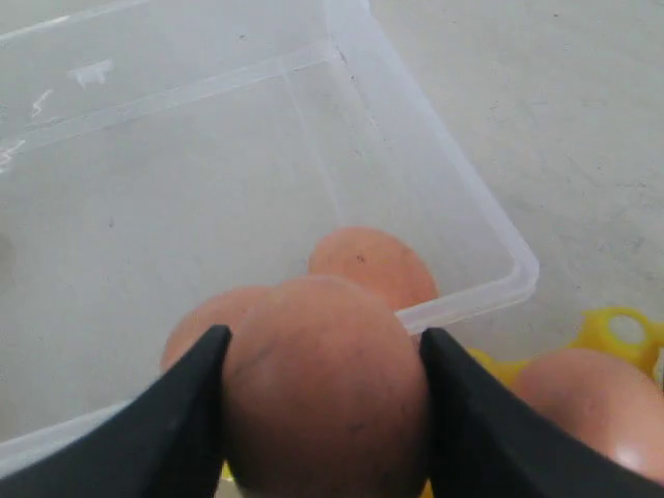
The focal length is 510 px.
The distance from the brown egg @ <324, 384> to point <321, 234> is 16.8 cm.
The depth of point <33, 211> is 29.2 cm.
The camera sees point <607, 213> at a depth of 23.7 cm.
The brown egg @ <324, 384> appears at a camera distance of 8.5 cm.
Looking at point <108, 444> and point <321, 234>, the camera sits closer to point <108, 444>.
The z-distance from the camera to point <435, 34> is 34.8 cm.
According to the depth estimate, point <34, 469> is 6.5 cm from the camera.
